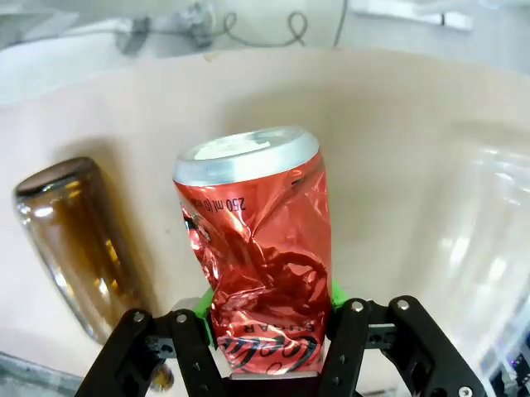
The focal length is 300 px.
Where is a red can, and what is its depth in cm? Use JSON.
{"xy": [252, 189], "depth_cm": 9.2}
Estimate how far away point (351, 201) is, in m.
0.157
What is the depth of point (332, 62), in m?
0.129
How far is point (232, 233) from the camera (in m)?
0.097
